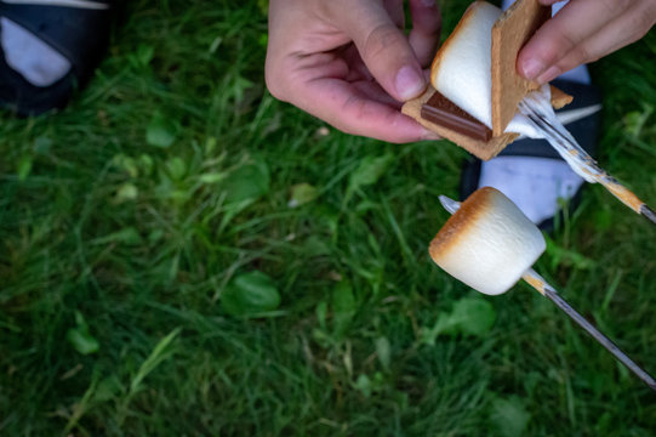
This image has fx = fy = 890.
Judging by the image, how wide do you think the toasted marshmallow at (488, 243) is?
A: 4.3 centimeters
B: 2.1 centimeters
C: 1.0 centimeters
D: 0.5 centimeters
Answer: A
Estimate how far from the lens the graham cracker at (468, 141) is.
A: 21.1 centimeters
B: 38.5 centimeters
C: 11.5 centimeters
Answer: B
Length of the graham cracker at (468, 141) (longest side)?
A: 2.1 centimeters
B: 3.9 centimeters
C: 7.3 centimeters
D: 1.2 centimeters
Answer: C
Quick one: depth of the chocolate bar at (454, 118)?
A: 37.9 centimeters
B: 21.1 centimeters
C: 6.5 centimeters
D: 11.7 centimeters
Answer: A
